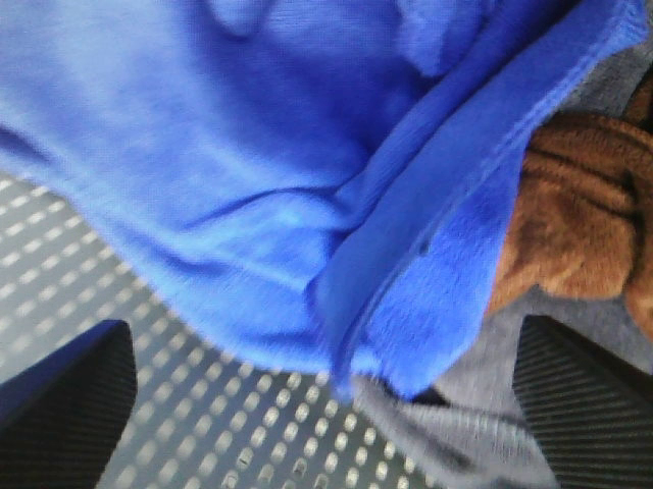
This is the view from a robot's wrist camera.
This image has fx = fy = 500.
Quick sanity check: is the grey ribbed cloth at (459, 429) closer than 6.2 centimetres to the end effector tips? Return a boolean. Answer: false
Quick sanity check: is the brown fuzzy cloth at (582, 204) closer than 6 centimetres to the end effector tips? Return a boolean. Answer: false
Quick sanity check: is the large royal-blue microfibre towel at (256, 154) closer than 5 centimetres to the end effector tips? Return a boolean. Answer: false
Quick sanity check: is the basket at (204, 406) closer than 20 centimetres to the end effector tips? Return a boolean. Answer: true
